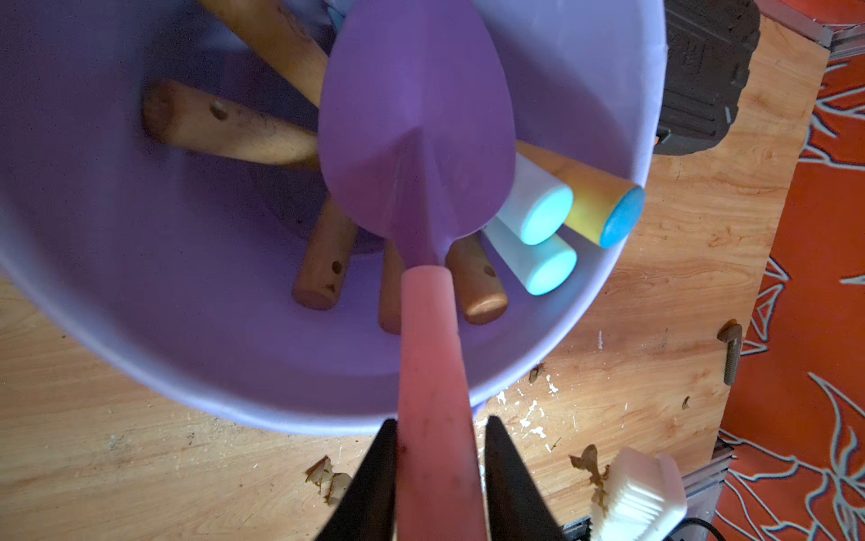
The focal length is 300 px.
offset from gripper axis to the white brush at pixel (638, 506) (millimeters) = right: 119 and down: 114
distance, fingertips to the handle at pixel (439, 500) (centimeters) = 3.2
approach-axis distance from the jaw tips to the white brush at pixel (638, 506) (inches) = 1.4
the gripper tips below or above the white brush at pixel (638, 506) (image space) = above
